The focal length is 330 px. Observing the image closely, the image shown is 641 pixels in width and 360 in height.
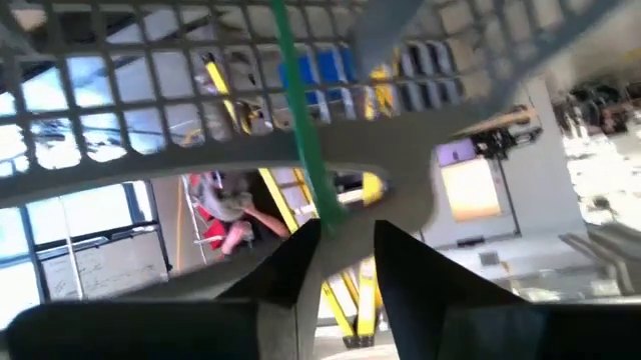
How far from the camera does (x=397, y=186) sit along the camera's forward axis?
0.452 ft

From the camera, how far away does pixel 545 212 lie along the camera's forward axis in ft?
10.278

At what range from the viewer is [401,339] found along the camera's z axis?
0.082 meters

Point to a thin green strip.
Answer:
(301, 131)

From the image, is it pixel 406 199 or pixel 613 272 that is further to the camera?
pixel 613 272

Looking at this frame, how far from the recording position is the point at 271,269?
0.070 meters

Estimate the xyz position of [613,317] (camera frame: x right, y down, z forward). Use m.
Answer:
(0.032, 0.015, 0.035)

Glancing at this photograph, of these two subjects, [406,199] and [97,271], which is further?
[97,271]

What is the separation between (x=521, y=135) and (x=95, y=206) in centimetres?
363.4

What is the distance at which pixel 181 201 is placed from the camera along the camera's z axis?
11.293ft

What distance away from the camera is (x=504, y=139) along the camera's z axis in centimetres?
268.1

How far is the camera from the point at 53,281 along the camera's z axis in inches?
91.94

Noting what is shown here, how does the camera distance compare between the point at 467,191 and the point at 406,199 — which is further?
the point at 467,191

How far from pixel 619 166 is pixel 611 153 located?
0.153 metres

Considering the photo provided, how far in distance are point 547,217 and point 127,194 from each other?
13.210 feet

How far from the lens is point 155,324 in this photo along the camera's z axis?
0.035 m

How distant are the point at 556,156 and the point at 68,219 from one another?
4.422m

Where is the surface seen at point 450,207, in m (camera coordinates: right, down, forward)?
(1.264, 0.287, 3.145)
